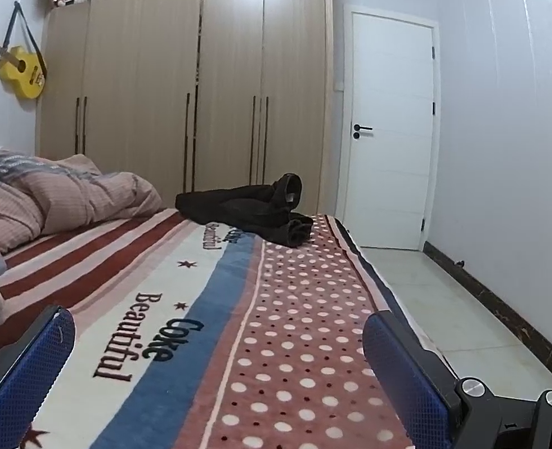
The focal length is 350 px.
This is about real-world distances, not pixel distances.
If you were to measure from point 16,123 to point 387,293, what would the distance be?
248.8 centimetres

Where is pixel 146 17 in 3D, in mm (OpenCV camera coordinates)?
(-830, -1420, 1937)

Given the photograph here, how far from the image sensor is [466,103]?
2208mm

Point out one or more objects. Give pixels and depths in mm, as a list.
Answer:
- blanket (292, 363): 469 mm
- white door (390, 132): 2725 mm

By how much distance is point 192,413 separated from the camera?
0.352 metres

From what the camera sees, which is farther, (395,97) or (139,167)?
(395,97)

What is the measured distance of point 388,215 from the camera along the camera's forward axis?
2.900 m

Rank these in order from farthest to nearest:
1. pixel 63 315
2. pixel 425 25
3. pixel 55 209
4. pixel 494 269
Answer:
1. pixel 425 25
2. pixel 494 269
3. pixel 55 209
4. pixel 63 315

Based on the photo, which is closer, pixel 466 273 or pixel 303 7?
pixel 303 7

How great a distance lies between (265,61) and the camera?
2.045 m

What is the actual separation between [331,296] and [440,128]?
8.331 ft

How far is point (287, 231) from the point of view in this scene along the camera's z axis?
3.423 feet

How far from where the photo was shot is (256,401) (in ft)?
1.257

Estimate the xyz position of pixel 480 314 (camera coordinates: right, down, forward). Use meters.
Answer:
(1.248, 0.533, 1.776)

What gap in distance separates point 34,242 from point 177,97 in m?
1.497

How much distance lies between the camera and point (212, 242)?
1029mm

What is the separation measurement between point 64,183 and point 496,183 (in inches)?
90.83

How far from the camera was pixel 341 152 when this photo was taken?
2760mm
